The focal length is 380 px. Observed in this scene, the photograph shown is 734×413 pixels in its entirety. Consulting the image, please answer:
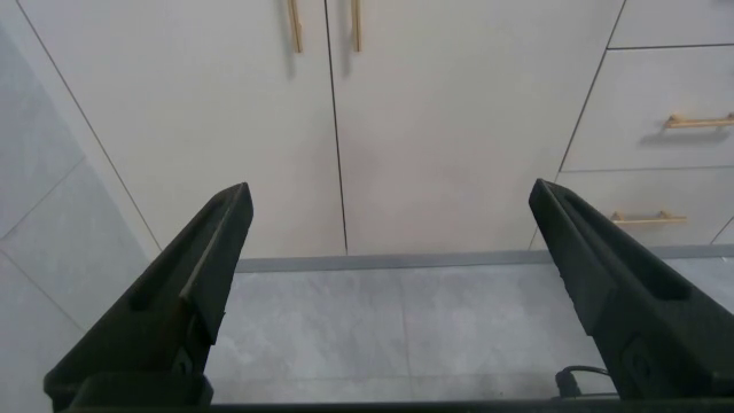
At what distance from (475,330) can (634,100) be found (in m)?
0.557

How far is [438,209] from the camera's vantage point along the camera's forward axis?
0.775 m

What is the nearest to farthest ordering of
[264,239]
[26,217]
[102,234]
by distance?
[26,217], [102,234], [264,239]

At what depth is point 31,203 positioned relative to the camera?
0.524 metres

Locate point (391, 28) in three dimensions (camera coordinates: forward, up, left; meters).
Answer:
(0.529, 0.261, -0.035)

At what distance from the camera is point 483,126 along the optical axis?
645 millimetres

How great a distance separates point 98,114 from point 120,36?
0.479 ft

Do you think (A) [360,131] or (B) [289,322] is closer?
(A) [360,131]

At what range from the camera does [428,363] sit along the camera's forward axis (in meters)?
0.793

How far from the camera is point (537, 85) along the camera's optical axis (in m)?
0.597

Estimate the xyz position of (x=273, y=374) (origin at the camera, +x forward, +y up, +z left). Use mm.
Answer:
(777, -350, 200)

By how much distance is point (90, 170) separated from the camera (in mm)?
642

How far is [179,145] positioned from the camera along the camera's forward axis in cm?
63.6

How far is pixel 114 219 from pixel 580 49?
86.9cm

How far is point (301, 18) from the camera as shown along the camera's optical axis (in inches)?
20.32

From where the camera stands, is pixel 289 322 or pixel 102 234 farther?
pixel 289 322

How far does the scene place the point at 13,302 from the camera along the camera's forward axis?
0.489 meters

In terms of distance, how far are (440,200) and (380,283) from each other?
29.8 cm

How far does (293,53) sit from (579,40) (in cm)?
43.2

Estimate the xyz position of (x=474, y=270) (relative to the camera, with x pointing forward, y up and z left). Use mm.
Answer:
(961, -158, -278)

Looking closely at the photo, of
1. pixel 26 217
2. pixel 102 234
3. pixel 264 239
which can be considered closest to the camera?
pixel 26 217

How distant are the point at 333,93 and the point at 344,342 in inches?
21.23
